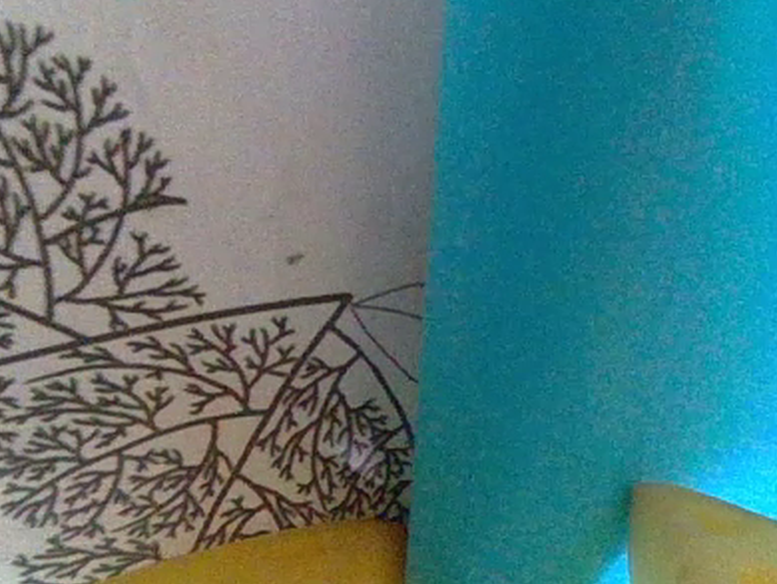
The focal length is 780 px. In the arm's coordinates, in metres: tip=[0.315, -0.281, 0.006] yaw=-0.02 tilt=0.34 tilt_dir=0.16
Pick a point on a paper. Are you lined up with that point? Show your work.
Paper: pixel (742, 122)
Spot straight below the gripper: (503, 526)
Offset right in the image ≈ 0.025 m
Offset up in the image ≈ 0.049 m
Image right, in the arm's axes = (cos(yaw), sin(yaw)) = (cos(-0.02), sin(-0.02)) = (1.000, -0.020)
Image up, in the arm's axes = (-sin(yaw), cos(yaw)) = (0.020, 1.000)
Move = offset right · image right + offset up · image up = 0.025 · (1.000, -0.020) + 0.049 · (0.020, 1.000) = (0.026, 0.049) m
New position = tip + move = (0.315, -0.281) + (0.026, 0.049) = (0.341, -0.232) m
Length of the move = √(0.026² + 0.049²) = 0.055 m
Lined up (within 0.02 m)? 0.055 ≥ 0.02, so no
